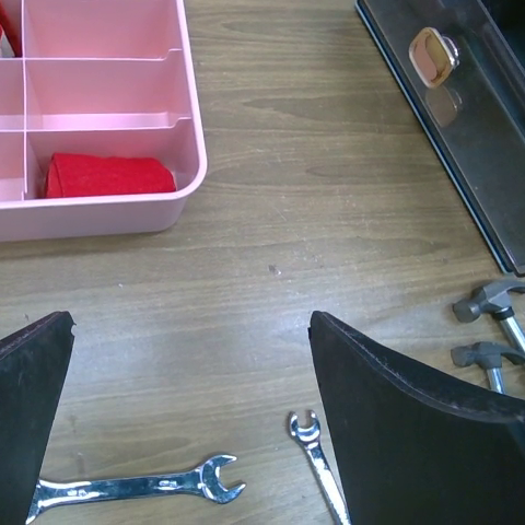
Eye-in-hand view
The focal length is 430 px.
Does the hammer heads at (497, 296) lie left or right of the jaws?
Right, I think.

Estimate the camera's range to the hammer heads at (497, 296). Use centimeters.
It's roughly 37.5 centimeters from the lens.

